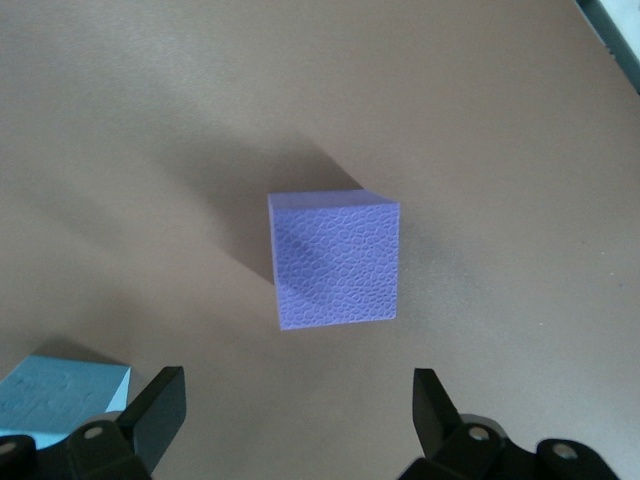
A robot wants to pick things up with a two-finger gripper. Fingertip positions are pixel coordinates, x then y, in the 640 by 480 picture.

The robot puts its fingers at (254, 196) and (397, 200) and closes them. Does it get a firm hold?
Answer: Yes

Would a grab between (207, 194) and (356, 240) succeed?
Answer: No

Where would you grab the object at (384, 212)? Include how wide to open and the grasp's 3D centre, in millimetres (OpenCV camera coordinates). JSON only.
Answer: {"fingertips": [[248, 254], [402, 257]], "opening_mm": 88, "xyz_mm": [3, 7, 220]}

